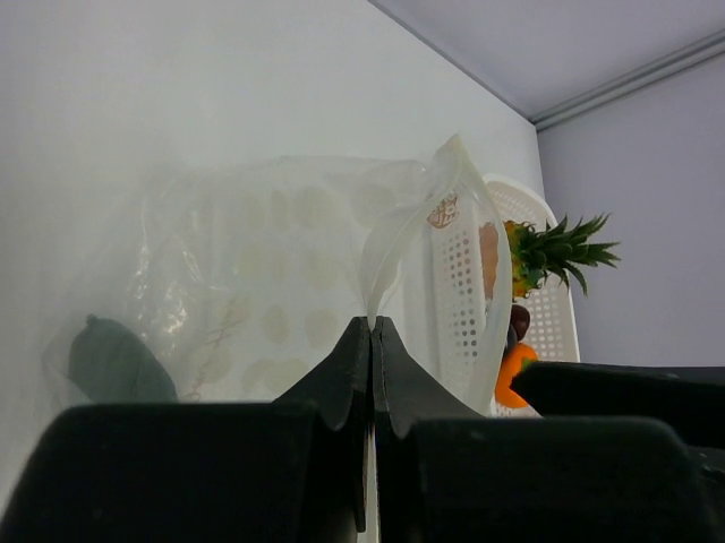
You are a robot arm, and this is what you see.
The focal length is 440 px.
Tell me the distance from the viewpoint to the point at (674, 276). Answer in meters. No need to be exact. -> 0.72 meters
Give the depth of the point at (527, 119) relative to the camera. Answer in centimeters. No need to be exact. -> 91 centimeters
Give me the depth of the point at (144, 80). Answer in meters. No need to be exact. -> 0.35 meters
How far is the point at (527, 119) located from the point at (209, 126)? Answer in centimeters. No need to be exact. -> 73 centimeters
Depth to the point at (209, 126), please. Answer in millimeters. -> 387 millimeters
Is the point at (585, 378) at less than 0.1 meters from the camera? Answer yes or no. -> No
